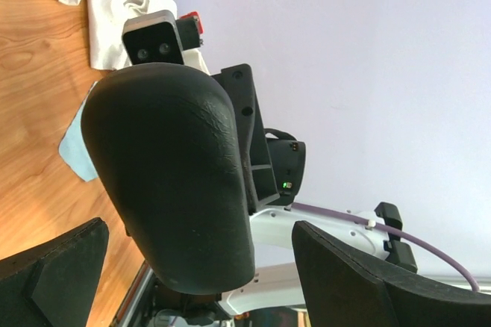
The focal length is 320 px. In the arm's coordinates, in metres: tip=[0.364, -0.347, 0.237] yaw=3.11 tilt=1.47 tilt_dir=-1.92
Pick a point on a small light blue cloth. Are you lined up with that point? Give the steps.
Small light blue cloth: pixel (73, 152)
Where the gripper would land if lowered vertically: (199, 222)
Offset right in the picture: about 0.156 m, ignoring height (the point only appears left of the landing spot because of the viewpoint)
Offset up in the picture: about 0.141 m
Picture right, in the arm's axes = (cos(yaw), sin(yaw)) = (cos(3.11), sin(3.11)) = (-1.000, 0.032)
Picture up, in the arm's axes = (-sin(yaw), cos(yaw)) = (-0.032, -1.000)
Move = offset right * picture right + offset up * picture up = 0.156 * (-1.000, 0.032) + 0.141 * (-0.032, -1.000) = (-0.161, -0.136) m
Goal = tip + move = (0.364, -0.347) + (-0.161, -0.136) = (0.203, -0.483) m
Length of the move = sqrt((-0.161)^2 + (-0.136)^2) = 0.211 m
Lined up (within 0.02 m)? 0.211 >= 0.02, so no
